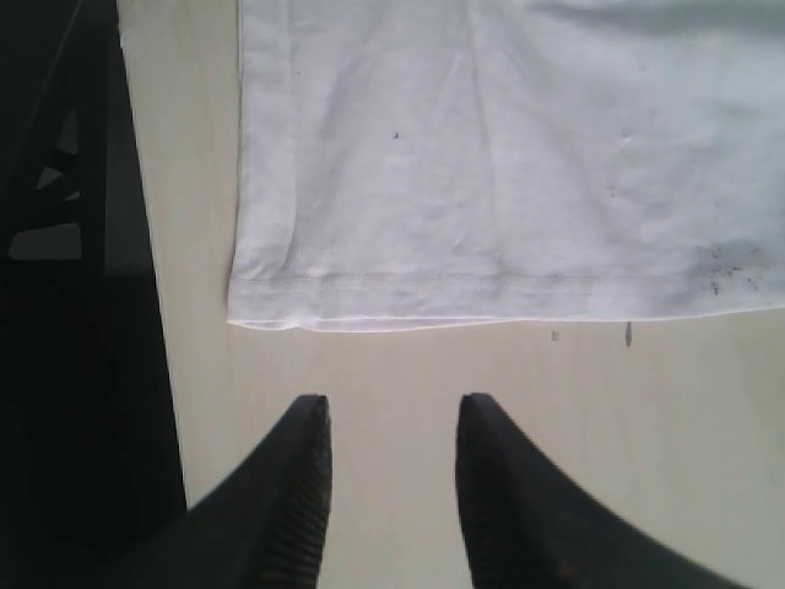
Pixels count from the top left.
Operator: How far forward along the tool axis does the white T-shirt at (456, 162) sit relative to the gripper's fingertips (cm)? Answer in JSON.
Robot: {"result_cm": 19}
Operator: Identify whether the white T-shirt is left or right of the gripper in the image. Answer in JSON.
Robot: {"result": "right"}
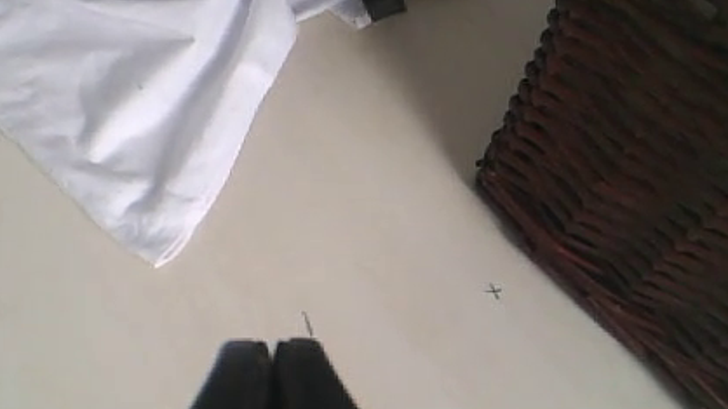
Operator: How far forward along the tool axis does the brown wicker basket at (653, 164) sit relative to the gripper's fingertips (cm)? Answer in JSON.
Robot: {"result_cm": 24}
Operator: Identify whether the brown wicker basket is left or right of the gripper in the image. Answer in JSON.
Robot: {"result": "right"}
